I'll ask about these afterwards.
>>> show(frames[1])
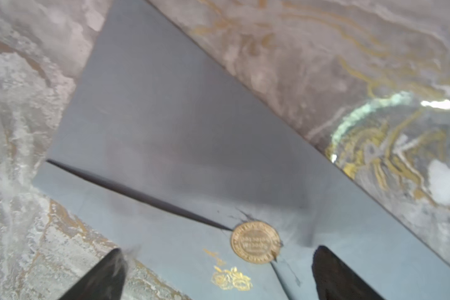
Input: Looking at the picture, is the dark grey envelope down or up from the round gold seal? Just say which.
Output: up
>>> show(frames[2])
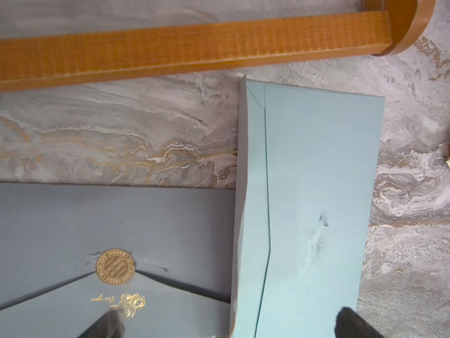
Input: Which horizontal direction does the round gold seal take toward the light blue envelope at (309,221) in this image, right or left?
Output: right
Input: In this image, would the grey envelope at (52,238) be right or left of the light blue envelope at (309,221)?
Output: left
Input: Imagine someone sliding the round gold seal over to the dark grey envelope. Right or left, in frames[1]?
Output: left
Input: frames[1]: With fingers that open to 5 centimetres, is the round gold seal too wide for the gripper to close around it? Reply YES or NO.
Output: NO
